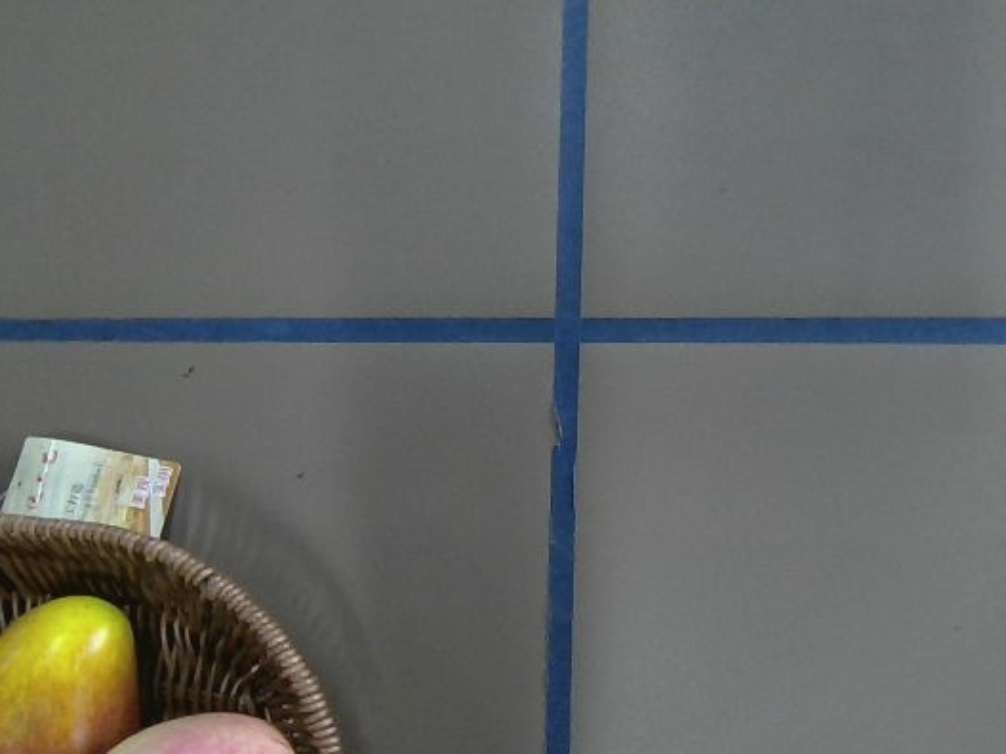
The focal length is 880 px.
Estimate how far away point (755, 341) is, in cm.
33.7
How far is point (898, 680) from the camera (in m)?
0.331
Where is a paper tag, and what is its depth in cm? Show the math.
Location: (69, 480)
Edge pixels: (15, 473), (170, 497)
Size in pixels = sqrt((170 - 15)^2 + (497 - 473)^2) = 157 px
Physical size ≈ 6.8 cm
Depth = focal length * physical size / size in pixels = 880 * 6.8 / 157 = 38.1 cm
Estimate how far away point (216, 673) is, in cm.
34.5
